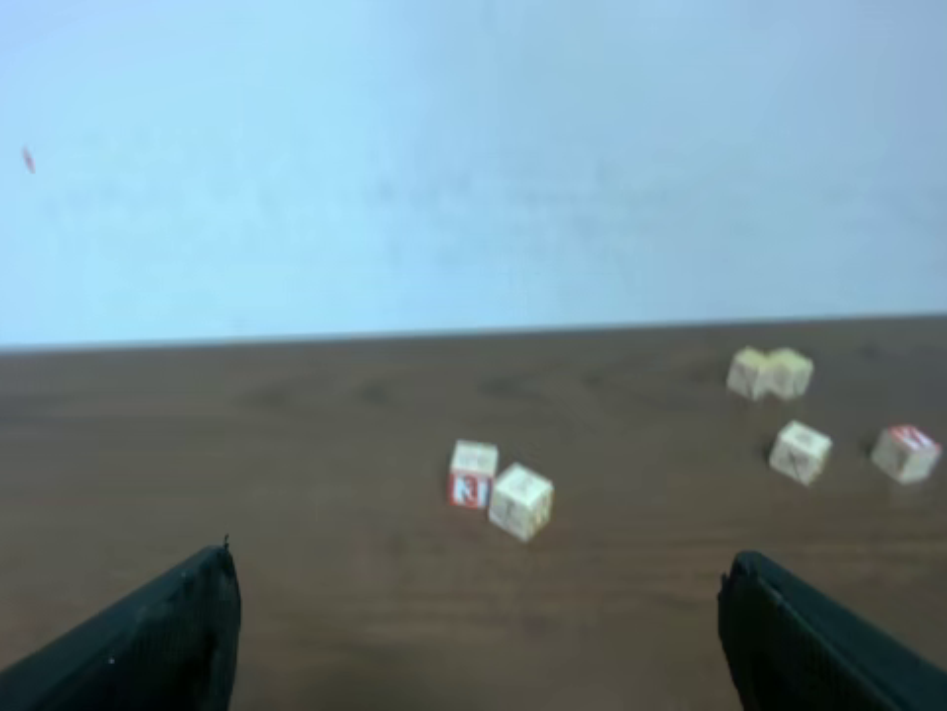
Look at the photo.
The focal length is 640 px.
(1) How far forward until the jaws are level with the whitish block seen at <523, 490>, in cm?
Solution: 26.0 cm
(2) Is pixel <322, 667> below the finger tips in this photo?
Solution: yes
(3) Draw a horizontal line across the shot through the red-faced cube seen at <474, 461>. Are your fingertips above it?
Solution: no
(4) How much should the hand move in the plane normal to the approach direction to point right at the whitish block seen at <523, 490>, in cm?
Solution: right 2.7 cm and down 18.5 cm
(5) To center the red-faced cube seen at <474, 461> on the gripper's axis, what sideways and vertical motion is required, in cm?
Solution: left 0.5 cm and down 18.1 cm
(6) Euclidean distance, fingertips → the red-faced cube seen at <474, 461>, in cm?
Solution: 33.9 cm
